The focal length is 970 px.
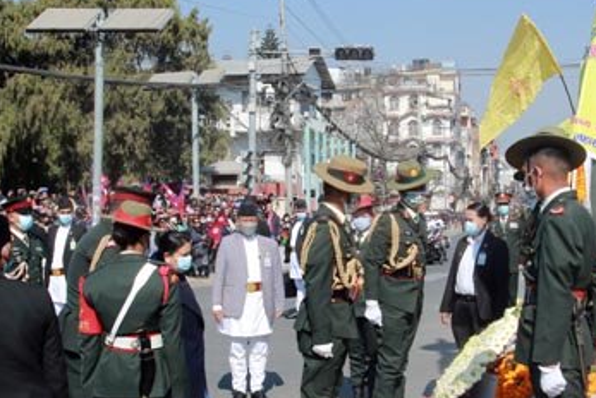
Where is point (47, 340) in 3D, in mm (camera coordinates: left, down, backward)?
(1128, 641, -4462)

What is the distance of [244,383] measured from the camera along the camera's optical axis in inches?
397

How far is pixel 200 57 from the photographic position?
44.1m

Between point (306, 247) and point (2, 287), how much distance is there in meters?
2.63

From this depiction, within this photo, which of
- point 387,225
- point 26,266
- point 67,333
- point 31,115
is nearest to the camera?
point 67,333

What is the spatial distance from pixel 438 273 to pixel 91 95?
19.5m

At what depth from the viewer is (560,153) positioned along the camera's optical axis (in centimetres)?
512

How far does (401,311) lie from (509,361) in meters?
2.25

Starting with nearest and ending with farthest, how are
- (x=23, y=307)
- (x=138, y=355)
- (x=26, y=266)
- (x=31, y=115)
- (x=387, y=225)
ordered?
(x=23, y=307)
(x=138, y=355)
(x=387, y=225)
(x=26, y=266)
(x=31, y=115)

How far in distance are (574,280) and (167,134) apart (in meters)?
40.1

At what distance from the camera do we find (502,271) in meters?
9.30

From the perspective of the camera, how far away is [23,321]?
4.35 meters

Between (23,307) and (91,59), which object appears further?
(91,59)

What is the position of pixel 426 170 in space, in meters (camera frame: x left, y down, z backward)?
(-1.37, -0.30, -10.30)

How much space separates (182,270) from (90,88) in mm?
36151

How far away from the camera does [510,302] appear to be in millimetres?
9616

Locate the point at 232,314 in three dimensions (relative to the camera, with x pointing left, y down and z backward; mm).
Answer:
(673, 1203, -10121)

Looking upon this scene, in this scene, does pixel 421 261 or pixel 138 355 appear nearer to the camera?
pixel 138 355

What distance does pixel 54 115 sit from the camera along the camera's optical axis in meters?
38.3

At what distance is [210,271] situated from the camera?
26.8 meters

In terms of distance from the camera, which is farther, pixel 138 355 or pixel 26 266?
pixel 26 266

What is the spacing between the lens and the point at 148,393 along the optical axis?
537 centimetres

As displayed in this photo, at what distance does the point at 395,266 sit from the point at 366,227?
3.03ft
